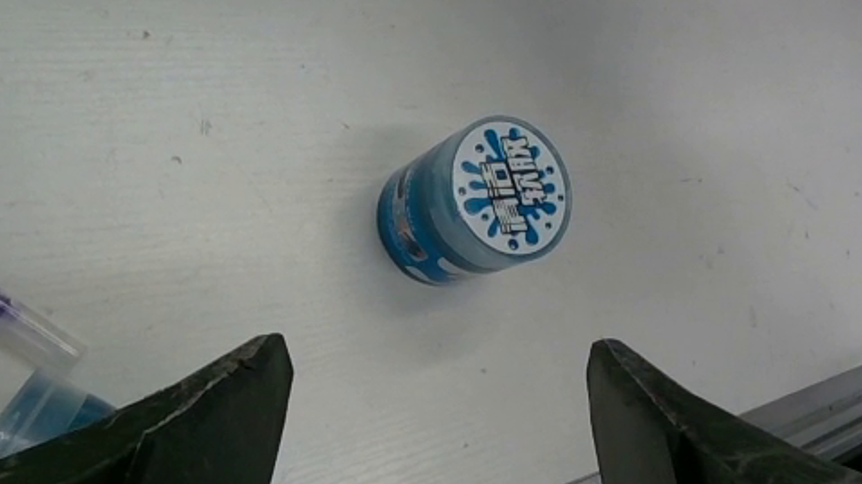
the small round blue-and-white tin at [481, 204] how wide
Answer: roughly 5.8 centimetres
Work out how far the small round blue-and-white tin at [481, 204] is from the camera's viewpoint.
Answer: Estimated at 29.1 centimetres.
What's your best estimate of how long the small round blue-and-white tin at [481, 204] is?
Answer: 9.0 centimetres or so.
